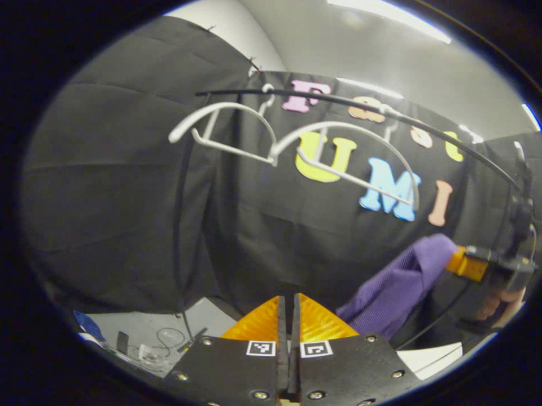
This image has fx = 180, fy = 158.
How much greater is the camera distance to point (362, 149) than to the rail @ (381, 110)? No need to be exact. 617 mm
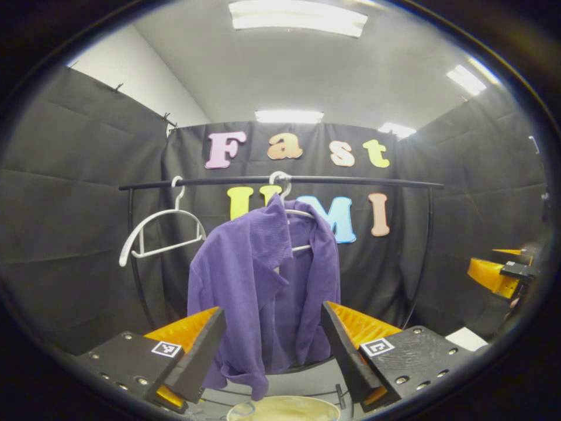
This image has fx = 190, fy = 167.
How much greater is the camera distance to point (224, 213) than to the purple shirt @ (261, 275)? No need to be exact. 777 mm
